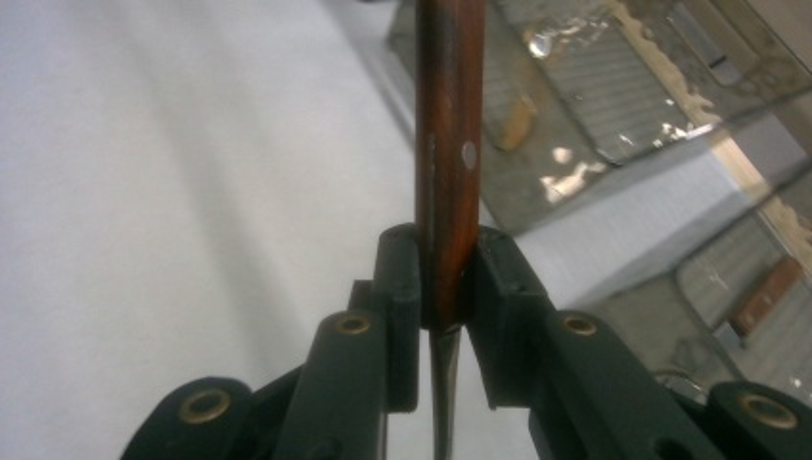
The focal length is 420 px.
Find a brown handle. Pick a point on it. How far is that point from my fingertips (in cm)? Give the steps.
Where the fingertips would meet: at (438, 254), depth ~ 11.2 cm
Brown handle: at (441, 232), depth ~ 8.7 cm
Forward = object depth - fingertip depth = 8.7 - 11.2 = -2.5 cm
Right of the fingertips ~ -0.1 cm
Down from the fingertips ~ -0.6 cm
Straight-line distance = sqrt(forward**2 + right**2 + down**2) = sqrt((-2.5)**2 + (-0.1)**2 + (-0.6)**2) = 2.6 cm
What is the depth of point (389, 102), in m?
0.240
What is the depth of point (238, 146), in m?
0.194
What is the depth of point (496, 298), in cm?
7.6
